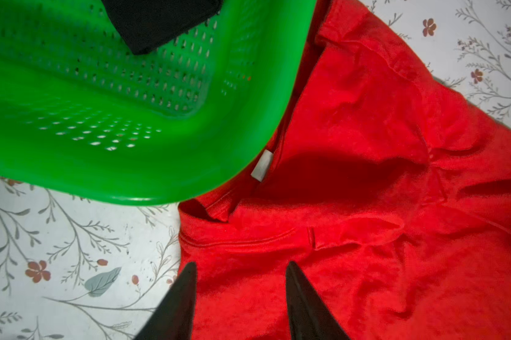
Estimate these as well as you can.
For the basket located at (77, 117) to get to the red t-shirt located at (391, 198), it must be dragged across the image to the right.
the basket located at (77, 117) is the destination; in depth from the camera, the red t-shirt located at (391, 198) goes closer
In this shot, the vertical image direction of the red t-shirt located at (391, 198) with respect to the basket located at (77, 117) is down.
